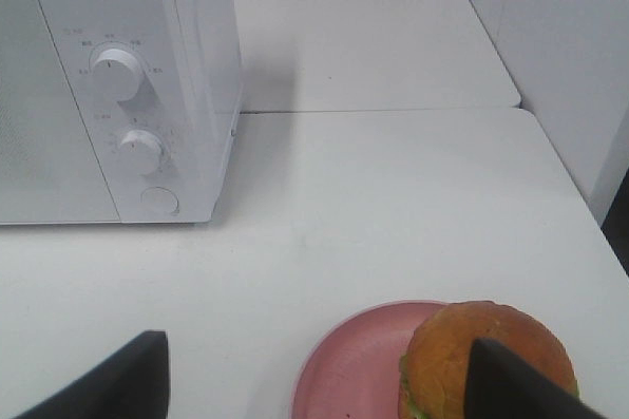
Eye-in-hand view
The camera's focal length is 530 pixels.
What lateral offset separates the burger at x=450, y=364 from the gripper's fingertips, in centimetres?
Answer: Something like 7.0 centimetres to the right.
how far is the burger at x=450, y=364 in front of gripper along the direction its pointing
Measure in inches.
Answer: 5.3 inches from the fingertips.
